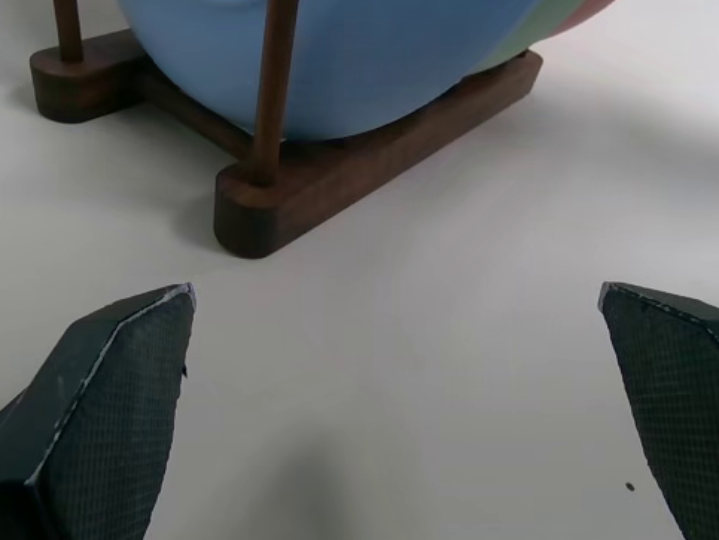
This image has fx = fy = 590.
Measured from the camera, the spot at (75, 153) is 19.0 centimetres away.
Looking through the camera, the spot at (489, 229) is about 20.9 centimetres away.
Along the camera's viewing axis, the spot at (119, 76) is 20.9 centimetres out.
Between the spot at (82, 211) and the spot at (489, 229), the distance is 13.3 centimetres.
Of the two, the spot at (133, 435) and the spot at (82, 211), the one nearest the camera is the spot at (133, 435).
